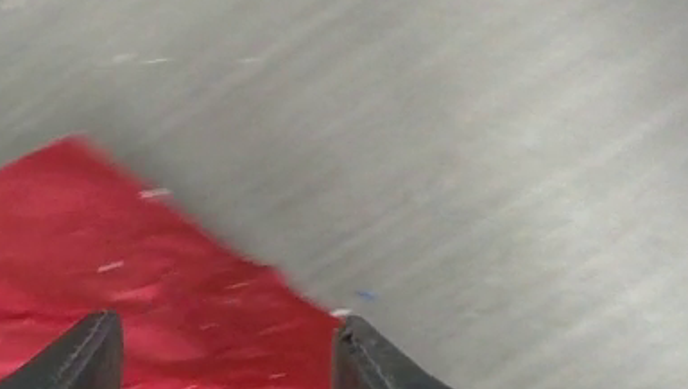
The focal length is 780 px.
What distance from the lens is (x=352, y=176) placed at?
40.4 centimetres

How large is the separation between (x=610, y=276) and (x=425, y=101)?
0.413 feet

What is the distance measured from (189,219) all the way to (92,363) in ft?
0.86

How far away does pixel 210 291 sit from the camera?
0.35m

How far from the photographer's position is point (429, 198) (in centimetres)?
40.3

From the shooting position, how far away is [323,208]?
1.324 ft

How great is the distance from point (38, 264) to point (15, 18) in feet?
0.49

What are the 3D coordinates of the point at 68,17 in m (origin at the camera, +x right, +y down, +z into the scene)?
(-0.149, -0.096, 0.407)

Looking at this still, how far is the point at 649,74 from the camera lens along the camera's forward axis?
0.41 m

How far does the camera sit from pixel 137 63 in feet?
1.33

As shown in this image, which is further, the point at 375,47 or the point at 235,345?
the point at 375,47

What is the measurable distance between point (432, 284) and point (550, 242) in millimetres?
61

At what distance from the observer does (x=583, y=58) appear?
40.5 centimetres

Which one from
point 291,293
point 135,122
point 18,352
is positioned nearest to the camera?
point 18,352

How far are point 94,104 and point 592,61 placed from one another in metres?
0.26

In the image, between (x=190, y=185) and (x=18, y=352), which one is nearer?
(x=18, y=352)

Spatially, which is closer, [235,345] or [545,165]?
[235,345]

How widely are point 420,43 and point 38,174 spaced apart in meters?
0.20

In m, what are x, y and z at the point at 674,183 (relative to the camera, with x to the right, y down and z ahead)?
(0.159, -0.005, 0.403)

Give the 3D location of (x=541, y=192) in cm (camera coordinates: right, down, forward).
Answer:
(9.7, 0.0, 40.3)

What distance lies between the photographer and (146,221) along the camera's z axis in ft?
1.19

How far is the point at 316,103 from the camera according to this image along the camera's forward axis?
40.5cm

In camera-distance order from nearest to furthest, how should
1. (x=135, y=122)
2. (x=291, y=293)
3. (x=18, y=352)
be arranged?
(x=18, y=352) < (x=291, y=293) < (x=135, y=122)
